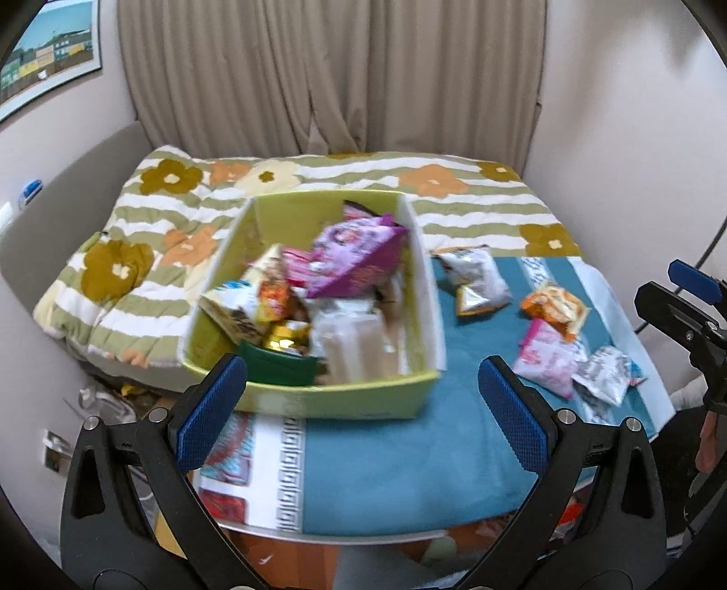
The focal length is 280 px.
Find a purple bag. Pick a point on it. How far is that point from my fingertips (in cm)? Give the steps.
Where the fingertips would meet: at (362, 355), depth ≈ 13.1 cm
Purple bag: at (359, 254), depth ≈ 32.2 cm
Ahead = object depth − fingertip depth = 32.2 − 13.1 = 19.1 cm
Right of the fingertips ≈ -0.3 cm
Down from the fingertips ≈ -6.7 cm
Distance = √(ahead² + right² + down²) = √(19.1² + (-0.3)² + (-6.7)²) = 20.2 cm
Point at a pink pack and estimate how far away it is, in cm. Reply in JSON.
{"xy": [548, 359], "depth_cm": 33.7}
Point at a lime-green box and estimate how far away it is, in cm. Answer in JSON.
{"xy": [411, 282], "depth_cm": 39.1}
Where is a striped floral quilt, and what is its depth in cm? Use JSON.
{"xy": [182, 218], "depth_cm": 88.8}
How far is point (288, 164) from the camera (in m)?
1.173
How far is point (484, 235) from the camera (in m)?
0.940
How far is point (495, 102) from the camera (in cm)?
116.7
